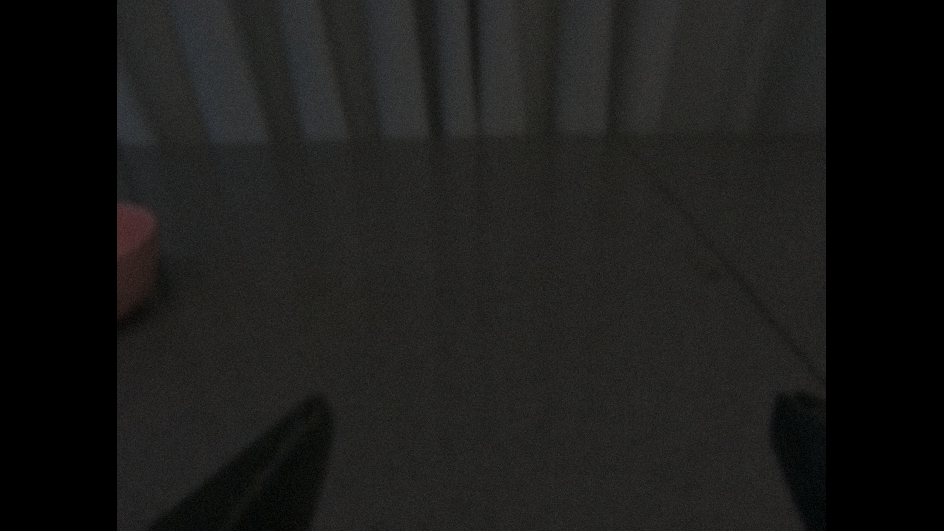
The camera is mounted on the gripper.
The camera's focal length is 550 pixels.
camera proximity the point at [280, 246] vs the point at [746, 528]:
The point at [746, 528].
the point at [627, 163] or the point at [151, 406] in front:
The point at [151, 406].
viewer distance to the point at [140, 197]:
56.8 centimetres.
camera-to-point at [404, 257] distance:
42.5 centimetres.
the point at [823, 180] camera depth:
54.9 centimetres.
